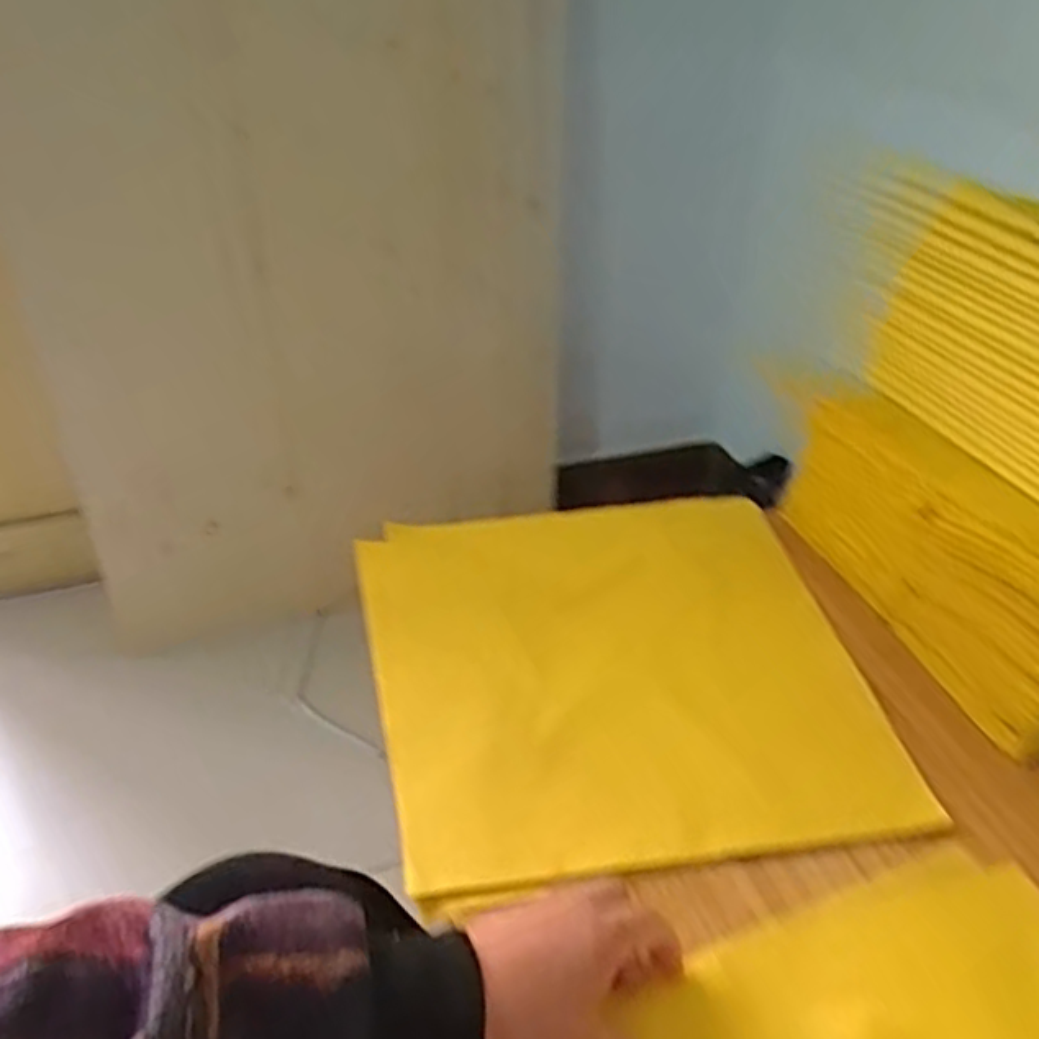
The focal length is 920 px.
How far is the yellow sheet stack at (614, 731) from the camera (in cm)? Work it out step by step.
Endpoints: (403, 881), (934, 794)
True span ≈ 35.2 cm
Apparent span = sqrt((934 - 403)^2 + (881 - 794)^2) = 538 px
Distance = focal length * true span / apparent span = 920 * 35.2 / 538 = 60.2 cm
